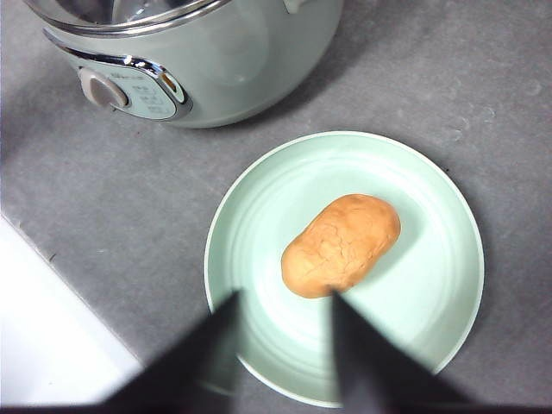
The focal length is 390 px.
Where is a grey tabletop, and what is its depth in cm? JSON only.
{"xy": [130, 198], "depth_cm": 36.6}
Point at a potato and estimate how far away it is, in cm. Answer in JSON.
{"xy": [342, 244], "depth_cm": 25.3}
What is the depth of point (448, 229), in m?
0.288
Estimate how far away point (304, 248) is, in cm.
25.9
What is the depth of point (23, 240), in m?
0.376
